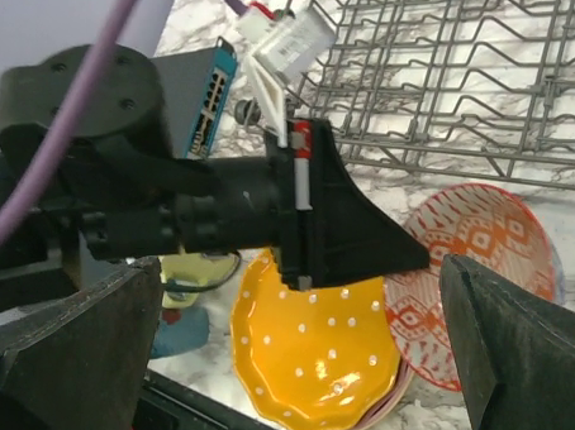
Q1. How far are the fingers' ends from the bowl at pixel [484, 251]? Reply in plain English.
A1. About 7.9 inches from the bowl at pixel [484, 251].

